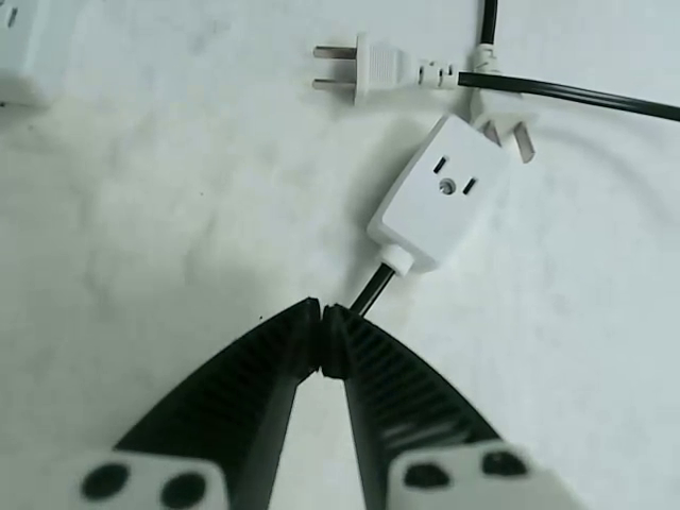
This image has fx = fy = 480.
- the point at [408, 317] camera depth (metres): 0.17
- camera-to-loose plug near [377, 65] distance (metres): 0.18
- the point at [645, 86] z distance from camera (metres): 0.21
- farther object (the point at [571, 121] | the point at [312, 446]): point at [571, 121]
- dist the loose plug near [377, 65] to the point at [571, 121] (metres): 0.08
